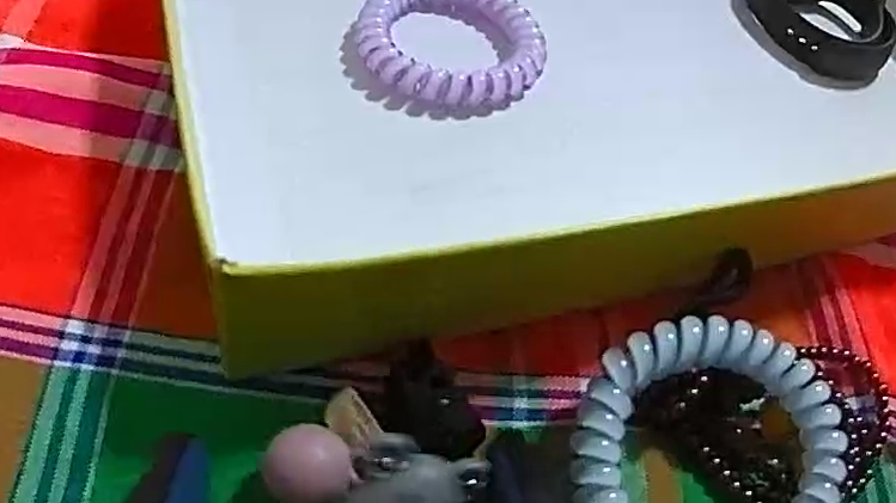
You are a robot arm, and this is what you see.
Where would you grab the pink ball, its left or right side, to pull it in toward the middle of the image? right
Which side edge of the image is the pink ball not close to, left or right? right
